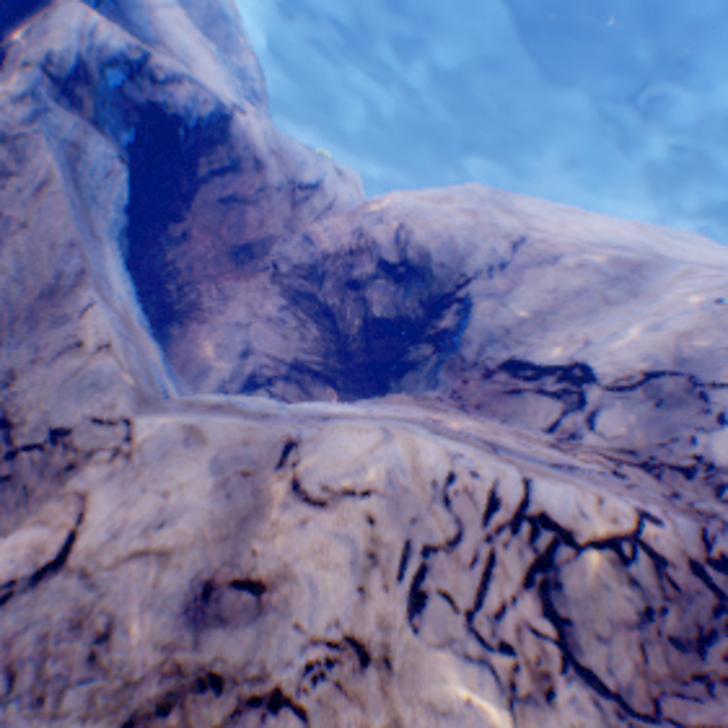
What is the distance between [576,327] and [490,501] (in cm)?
211

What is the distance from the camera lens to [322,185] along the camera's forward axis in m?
6.05

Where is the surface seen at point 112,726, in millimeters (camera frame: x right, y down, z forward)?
(-686, 979, 2288)

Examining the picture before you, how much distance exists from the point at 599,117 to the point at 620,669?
1529 centimetres

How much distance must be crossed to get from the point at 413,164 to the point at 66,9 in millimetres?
18422

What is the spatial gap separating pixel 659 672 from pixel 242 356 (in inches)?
126

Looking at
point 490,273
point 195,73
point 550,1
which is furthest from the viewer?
point 550,1

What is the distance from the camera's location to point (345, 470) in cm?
275

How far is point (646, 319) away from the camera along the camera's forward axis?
4456 mm

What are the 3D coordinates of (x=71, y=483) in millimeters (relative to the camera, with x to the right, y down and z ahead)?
(-1064, 425, 2998)

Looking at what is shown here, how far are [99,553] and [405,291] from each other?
3207mm

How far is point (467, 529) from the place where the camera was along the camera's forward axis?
279 cm

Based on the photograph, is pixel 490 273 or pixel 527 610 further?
pixel 490 273

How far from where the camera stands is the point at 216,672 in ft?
7.79

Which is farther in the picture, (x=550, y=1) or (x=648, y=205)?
(x=648, y=205)

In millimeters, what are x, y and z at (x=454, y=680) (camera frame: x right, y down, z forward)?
(268, 942, 2554)

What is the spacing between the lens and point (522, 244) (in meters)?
5.29

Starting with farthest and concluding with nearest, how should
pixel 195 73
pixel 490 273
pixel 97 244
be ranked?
pixel 195 73 → pixel 490 273 → pixel 97 244

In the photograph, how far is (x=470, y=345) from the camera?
4858 millimetres

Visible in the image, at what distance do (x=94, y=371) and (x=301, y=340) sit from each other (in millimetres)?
2243

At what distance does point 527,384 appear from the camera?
450 cm

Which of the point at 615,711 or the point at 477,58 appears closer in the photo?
the point at 615,711

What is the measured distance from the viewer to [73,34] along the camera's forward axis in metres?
4.25
